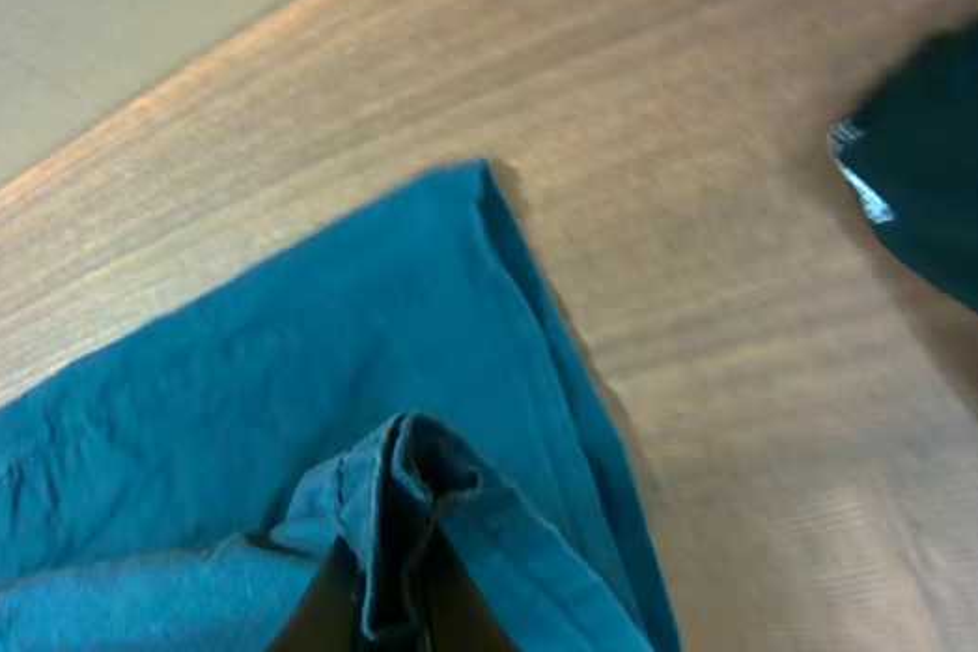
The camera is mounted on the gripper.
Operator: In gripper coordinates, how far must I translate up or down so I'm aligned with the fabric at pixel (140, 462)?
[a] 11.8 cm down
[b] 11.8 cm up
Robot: a
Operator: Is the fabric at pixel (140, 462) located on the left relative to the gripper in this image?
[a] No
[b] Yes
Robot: b
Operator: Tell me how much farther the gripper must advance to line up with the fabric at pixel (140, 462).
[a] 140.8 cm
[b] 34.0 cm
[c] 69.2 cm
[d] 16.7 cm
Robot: d
